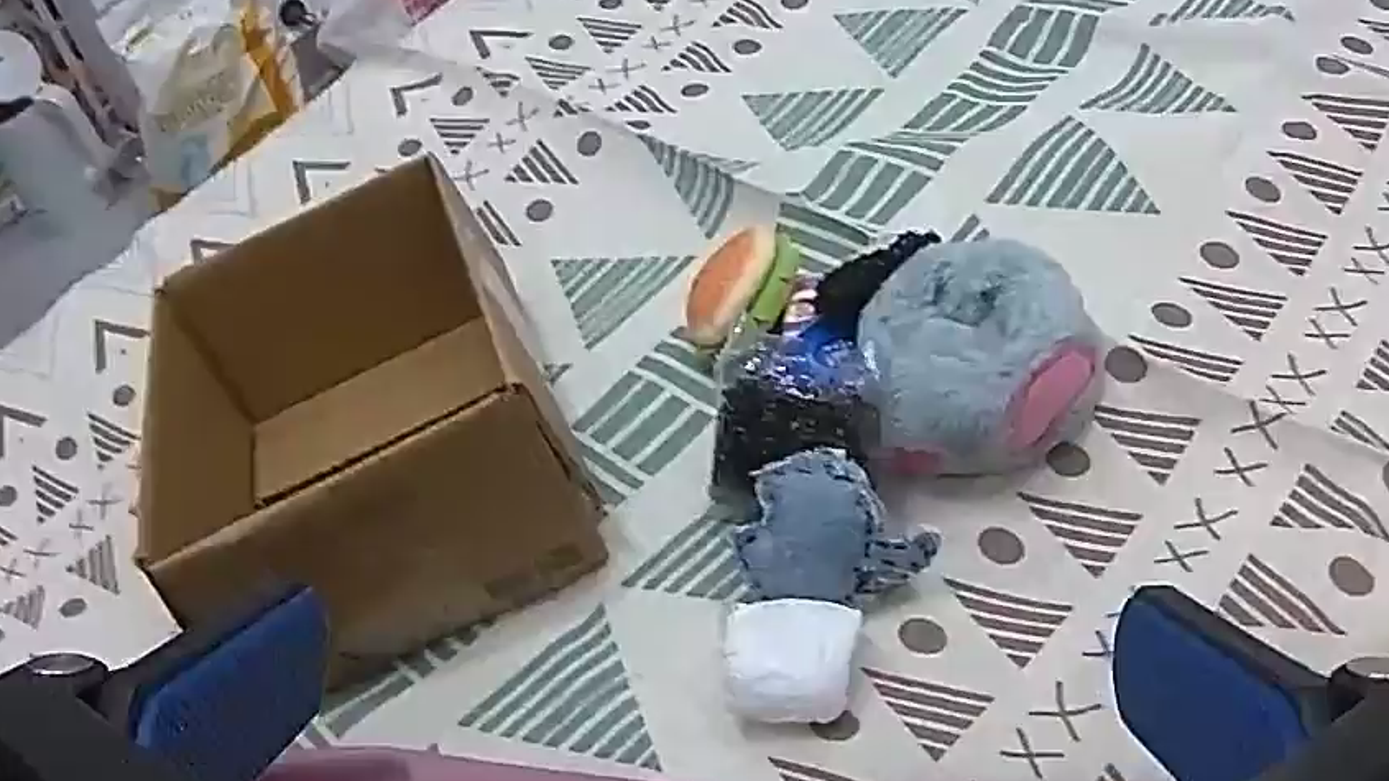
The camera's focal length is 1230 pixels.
Question: Discarding the one that sits higher in the picture, which of the dark sparkly pouch or the burger plush at pixel (x=738, y=281) is kept?
Answer: the dark sparkly pouch

Question: With a horizontal ruler's zero at the left edge of the photo, which has the larger reading, the fluffy grey-blue plush at pixel (x=969, y=355) or the burger plush at pixel (x=738, y=281)?
Answer: the fluffy grey-blue plush

Question: The fluffy grey-blue plush at pixel (x=969, y=355) sits toward which compass direction, east or west, if this photo was taken with the camera level and looking south?
Answer: west

